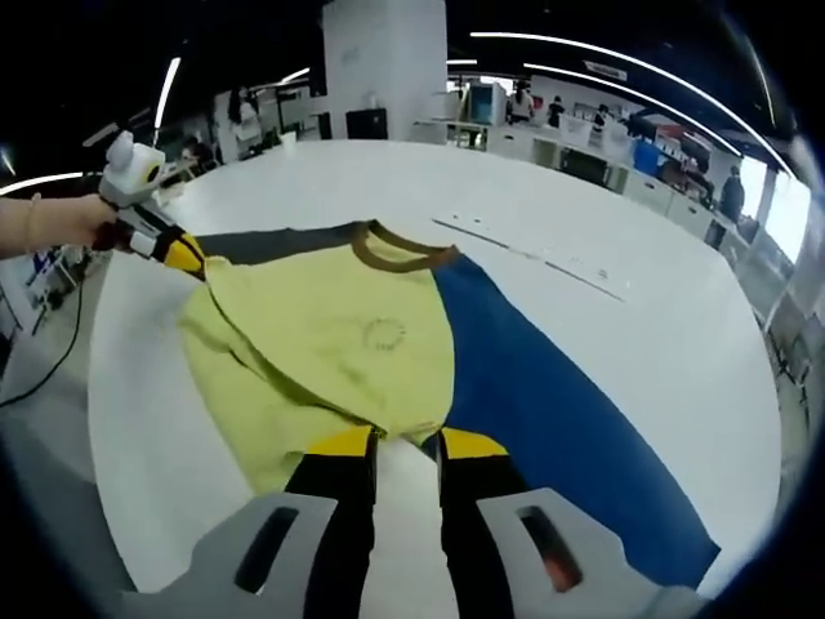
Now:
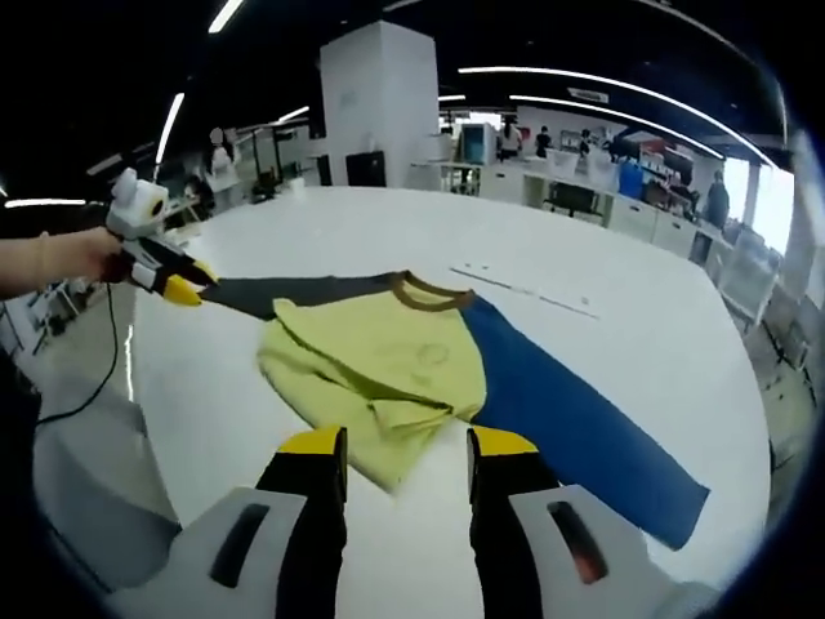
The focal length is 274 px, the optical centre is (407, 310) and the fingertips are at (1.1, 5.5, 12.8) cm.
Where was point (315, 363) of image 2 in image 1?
[228, 339]
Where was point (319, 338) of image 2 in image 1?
[238, 307]
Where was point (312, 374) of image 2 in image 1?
[226, 353]
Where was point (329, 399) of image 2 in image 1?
[235, 388]
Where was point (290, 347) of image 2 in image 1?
[209, 317]
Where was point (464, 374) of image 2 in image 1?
[428, 363]
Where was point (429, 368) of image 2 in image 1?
[374, 353]
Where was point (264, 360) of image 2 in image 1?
[183, 332]
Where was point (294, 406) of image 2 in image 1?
[203, 391]
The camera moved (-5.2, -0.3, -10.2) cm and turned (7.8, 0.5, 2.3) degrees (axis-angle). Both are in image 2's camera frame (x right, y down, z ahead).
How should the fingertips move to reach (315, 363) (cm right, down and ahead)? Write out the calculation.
Same point in image 1: (228, 339)
Lens distortion: too large to triangulate
Estimated depth ≈ 30.2 cm
Right of the camera ≈ -10.7 cm
Down from the camera ≈ 6.1 cm
From the fingertips = (right, down, depth) - fingertips = (-10.7, 6.1, 30.2) - (1.1, 5.5, 12.8) = (-11.8, 0.6, 17.4) cm
Would closing now pinch that exact spot? no
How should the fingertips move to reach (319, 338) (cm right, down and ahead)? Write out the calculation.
Same point in image 1: (238, 307)
Lens distortion: too large to triangulate
Estimated depth ≈ 34.1 cm
Right of the camera ≈ -11.4 cm
Down from the camera ≈ 3.7 cm
From the fingertips = (right, down, depth) - fingertips = (-11.4, 3.7, 34.1) - (1.1, 5.5, 12.8) = (-12.5, -1.8, 21.3) cm
Would closing now pinch that exact spot? no
